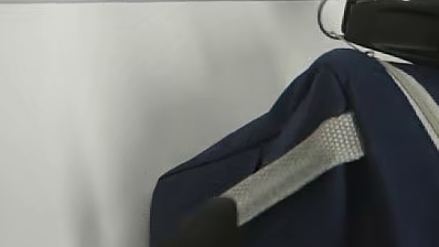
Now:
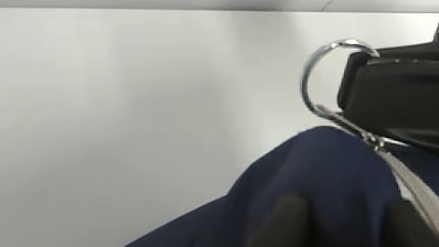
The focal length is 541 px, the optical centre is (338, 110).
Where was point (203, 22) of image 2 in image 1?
[253, 6]
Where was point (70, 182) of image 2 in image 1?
[168, 115]
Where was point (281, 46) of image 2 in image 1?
[314, 22]
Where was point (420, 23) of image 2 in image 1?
hidden
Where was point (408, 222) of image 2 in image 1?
on the gripper
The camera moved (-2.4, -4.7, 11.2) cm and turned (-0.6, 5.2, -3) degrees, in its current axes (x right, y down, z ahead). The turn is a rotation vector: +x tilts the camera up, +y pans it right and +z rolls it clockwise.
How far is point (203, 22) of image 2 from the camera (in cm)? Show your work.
Same point in image 1: (253, 6)
Lens distortion: small
With the camera's turn undone = (253, 6) rotated by (0.6, -5.2, 3) degrees = (207, -8)
Parallax in y = -8 - 22 = -30 px
Pixels from centre = -8 - 110 = -118 px
Depth = (focal length * move down - pixels from centre * move ahead) / parallax = (541 * (-4.7) - (-118) * 11.2) / (-30) = (-2542.7 - (-1321.6)) / (-30) = -1221.1 / (-30) = 40.7 cm
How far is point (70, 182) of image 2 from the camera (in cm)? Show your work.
Same point in image 1: (168, 115)
Lens distortion: small
With the camera's turn undone = (168, 115) rotated by (0.6, -5.2, 3) degrees = (112, 99)
Parallax in y = 99 - 182 = -83 px
Pixels from centre = 99 - 110 = -11 px
Depth = (focal length * move down - pixels from centre * move ahead) / parallax = (541 * (-4.7) - (-11) * 11.2) / (-83) = (-2542.7 - (-123.2)) / (-83) = -2419.5 / (-83) = 29.2 cm
